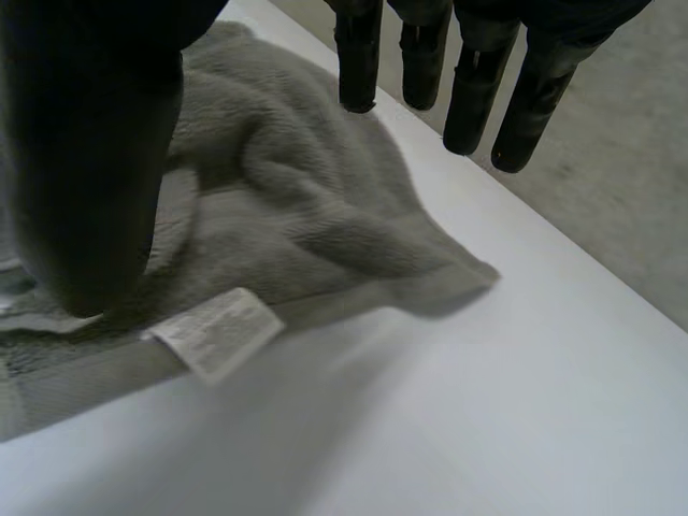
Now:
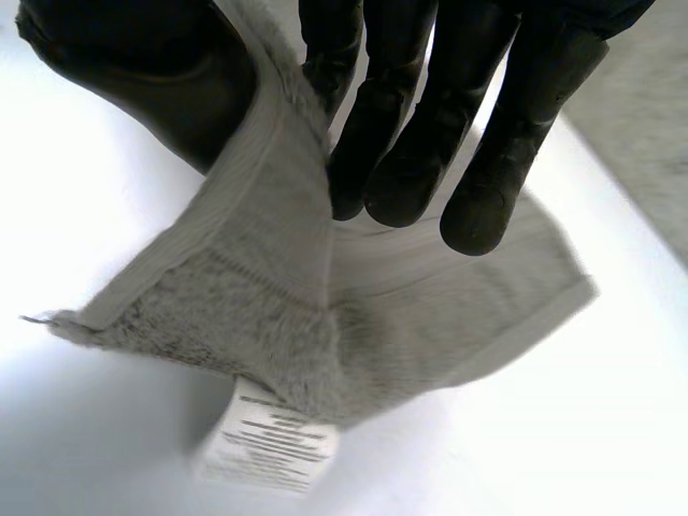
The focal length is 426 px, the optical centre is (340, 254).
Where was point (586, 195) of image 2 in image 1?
[496, 211]
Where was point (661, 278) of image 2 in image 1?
[578, 270]
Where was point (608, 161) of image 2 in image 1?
[506, 180]
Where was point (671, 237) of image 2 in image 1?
[575, 233]
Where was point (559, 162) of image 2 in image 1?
[465, 188]
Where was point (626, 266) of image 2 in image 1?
[546, 265]
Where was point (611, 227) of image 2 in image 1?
[524, 234]
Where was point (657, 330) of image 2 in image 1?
[588, 316]
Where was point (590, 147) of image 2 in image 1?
[488, 171]
